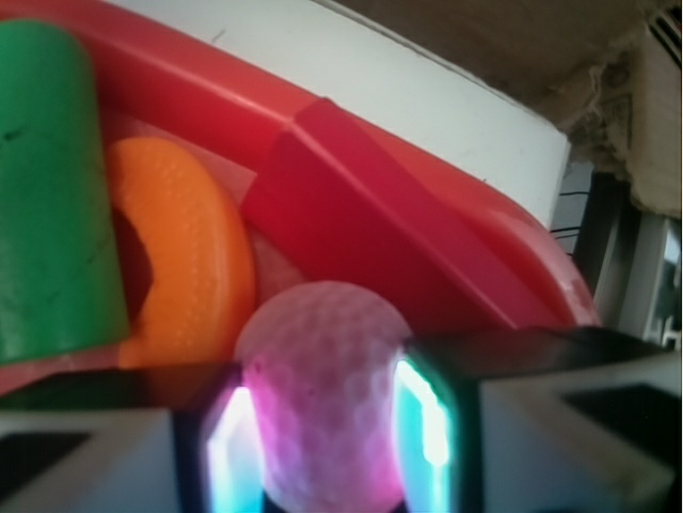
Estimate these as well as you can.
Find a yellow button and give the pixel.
There isn't a yellow button in this view.
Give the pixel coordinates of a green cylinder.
x=49, y=183
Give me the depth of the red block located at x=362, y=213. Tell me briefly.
6.6 centimeters from the camera.
